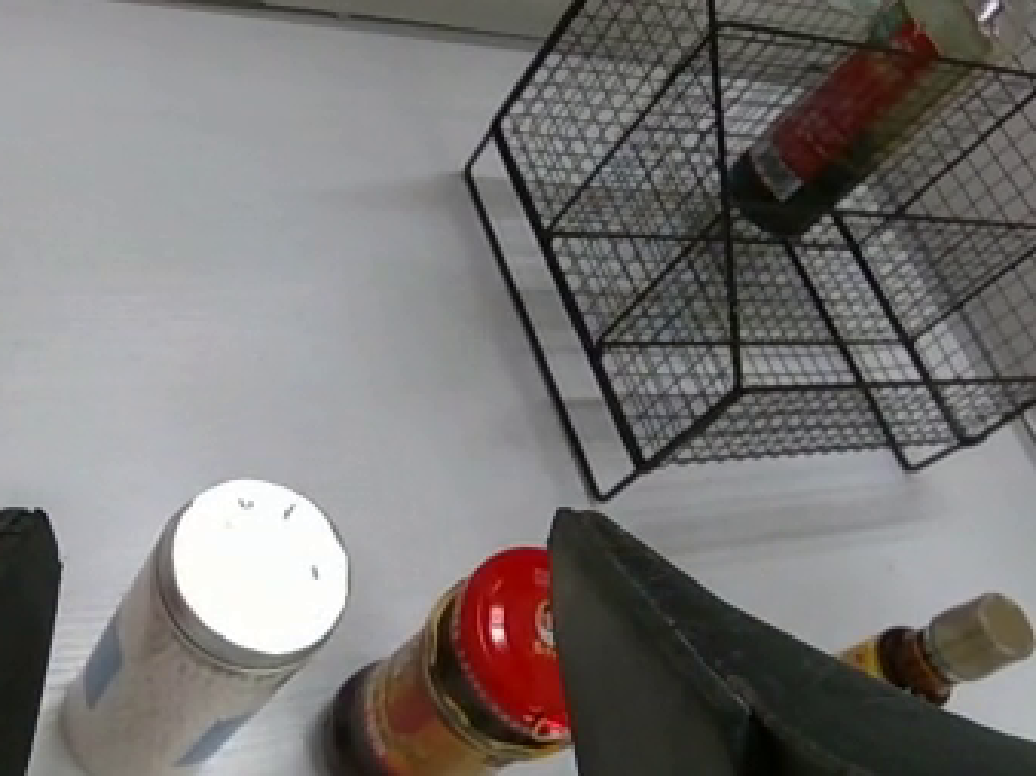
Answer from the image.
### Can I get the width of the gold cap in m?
~0.038 meters

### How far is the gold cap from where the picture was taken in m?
~0.451 meters

